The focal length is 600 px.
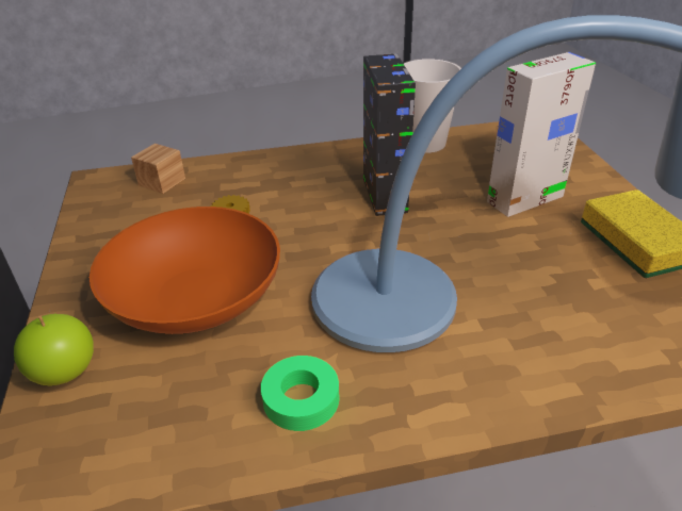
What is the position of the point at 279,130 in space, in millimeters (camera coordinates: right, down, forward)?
(-297, -607, 2889)

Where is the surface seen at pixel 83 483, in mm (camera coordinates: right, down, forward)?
(-195, 173, 451)

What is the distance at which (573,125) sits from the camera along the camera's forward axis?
68.4 centimetres

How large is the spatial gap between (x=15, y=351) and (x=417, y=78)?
616 mm

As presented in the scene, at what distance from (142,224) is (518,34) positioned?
42.3cm

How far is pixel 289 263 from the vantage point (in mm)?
657

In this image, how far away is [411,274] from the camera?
61.0 centimetres

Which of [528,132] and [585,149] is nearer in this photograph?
[528,132]

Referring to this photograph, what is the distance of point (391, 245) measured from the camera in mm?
548

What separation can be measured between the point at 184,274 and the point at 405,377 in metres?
0.267

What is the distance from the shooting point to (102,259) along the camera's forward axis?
600mm

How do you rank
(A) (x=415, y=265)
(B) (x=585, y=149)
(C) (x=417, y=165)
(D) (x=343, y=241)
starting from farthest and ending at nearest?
(B) (x=585, y=149) > (D) (x=343, y=241) > (A) (x=415, y=265) > (C) (x=417, y=165)

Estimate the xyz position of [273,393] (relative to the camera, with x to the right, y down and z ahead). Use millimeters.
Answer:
(-56, 114, 491)

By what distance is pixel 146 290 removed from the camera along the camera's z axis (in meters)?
0.619

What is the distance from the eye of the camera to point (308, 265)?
0.653 m

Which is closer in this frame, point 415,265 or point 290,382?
point 290,382

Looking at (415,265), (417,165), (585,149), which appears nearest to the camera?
(417,165)

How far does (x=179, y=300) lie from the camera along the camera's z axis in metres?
0.606

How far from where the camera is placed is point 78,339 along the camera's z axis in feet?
1.672

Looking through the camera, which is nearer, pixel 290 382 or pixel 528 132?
pixel 290 382

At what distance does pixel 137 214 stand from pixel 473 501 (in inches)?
40.78

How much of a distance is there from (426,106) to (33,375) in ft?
1.853

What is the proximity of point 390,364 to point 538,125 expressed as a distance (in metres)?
0.320
